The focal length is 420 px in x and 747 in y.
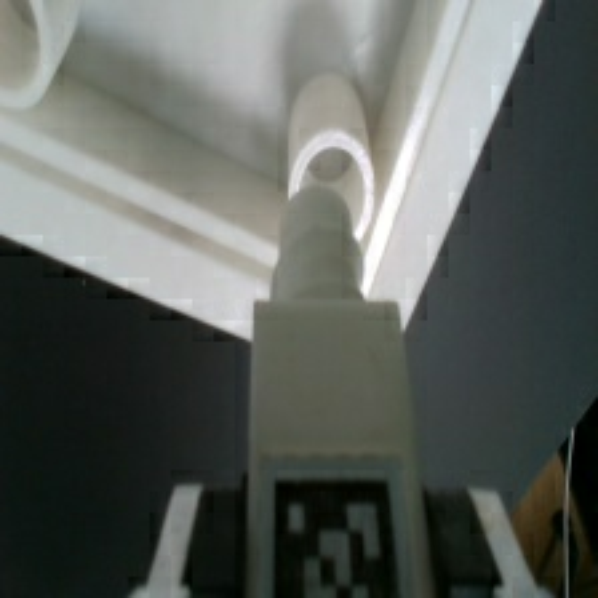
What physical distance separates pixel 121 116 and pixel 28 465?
0.16 metres

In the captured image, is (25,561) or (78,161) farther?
(25,561)

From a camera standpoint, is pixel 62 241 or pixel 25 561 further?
pixel 25 561

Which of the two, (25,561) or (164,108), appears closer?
(164,108)

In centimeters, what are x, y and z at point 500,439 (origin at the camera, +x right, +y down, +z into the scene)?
(12.1, 5.0, 25.9)

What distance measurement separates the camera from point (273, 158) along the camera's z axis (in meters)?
0.18

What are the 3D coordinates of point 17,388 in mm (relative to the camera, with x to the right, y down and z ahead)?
(-155, 29, 229)

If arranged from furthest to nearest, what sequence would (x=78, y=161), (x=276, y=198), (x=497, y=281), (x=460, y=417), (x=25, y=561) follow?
(x=25, y=561), (x=460, y=417), (x=497, y=281), (x=276, y=198), (x=78, y=161)

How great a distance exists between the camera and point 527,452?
0.869ft

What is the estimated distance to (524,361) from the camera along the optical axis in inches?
9.23

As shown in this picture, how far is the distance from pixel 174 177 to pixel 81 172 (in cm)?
3.2

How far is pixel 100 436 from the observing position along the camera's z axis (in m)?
0.25

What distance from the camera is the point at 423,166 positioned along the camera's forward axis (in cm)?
15.6

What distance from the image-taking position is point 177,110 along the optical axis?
17.1cm

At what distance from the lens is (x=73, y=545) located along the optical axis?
0.953 ft

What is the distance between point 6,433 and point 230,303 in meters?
0.16

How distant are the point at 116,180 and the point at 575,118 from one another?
0.19 m

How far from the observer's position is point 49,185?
0.15 metres

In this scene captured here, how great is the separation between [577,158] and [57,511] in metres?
0.32

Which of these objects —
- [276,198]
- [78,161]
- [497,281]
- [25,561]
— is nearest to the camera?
[78,161]

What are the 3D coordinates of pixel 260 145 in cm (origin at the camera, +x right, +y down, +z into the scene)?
(-1.8, -3.5, 17.7)

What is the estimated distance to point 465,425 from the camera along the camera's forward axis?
9.97 inches

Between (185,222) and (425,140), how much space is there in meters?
0.09
